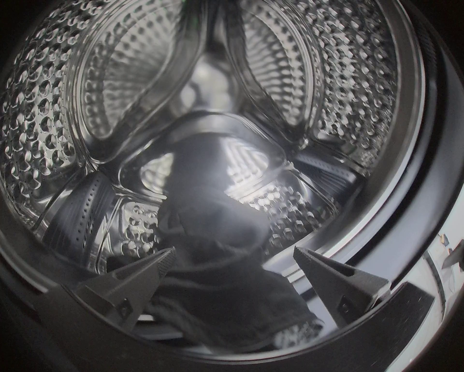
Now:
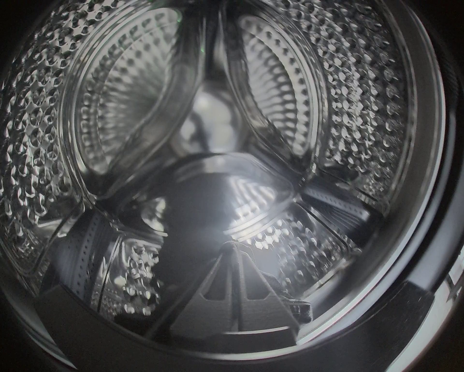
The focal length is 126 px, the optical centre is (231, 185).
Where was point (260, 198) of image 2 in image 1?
[254, 164]
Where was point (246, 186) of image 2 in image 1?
[241, 150]
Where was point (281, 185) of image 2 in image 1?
[275, 150]
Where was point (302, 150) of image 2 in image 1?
[296, 121]
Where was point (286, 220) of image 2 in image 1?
[278, 185]
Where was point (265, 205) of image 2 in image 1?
[259, 171]
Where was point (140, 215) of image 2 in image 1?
[140, 178]
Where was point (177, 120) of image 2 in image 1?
[179, 87]
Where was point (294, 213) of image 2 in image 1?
[286, 179]
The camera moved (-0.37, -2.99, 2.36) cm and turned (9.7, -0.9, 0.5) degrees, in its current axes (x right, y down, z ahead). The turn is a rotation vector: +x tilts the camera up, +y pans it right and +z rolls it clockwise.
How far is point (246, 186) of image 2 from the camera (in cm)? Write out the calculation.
Match in image 1: (241, 150)
Lens distortion: small
Without the rotation = (241, 150) rotated by (-9.7, 0.9, -0.5) degrees = (242, 172)
Parallax in y = 172 − 186 = -14 px
Pixels from centre = 172 − 185 = -13 px
Depth = (focal length × move down − pixels from centre × move ahead) / parallax = (126 × (-2.99) − (-13) × 2.36) / (-14) = (-376.74 − (-30.68)) / (-14) = -346.06 / (-14) = 24.7 cm
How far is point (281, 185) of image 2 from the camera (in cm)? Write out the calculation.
Match in image 1: (275, 150)
Lens distortion: small
Without the rotation = (275, 150) rotated by (-9.7, 0.9, -0.5) degrees = (276, 172)
Parallax in y = 172 − 185 = -13 px
Pixels from centre = 172 − 185 = -13 px
Depth = (focal length × move down − pixels from centre × move ahead) / parallax = (126 × (-2.99) − (-13) × 2.36) / (-13) = (-376.74 − (-30.68)) / (-13) = -346.06 / (-13) = 26.6 cm
